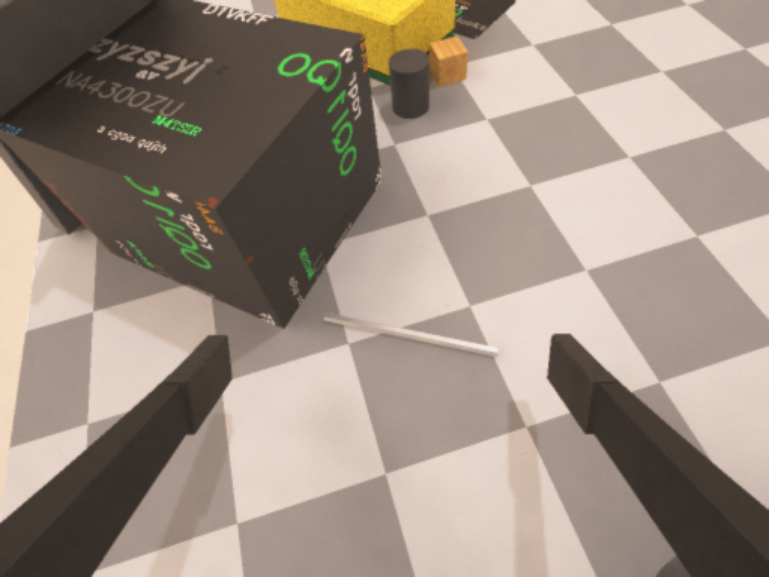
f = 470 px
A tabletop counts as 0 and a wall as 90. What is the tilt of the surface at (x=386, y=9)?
1°
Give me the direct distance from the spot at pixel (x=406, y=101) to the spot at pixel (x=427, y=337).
5.6 in
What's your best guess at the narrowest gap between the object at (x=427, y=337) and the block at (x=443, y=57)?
6.5 in
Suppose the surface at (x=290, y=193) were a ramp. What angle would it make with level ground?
90°
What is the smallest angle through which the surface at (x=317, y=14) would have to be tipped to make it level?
90°
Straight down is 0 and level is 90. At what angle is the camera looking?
32°
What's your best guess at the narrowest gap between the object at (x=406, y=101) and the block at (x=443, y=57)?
0.5 in
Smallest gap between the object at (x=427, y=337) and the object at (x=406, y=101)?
5.2 in
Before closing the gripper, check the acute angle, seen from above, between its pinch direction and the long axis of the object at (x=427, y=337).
15°
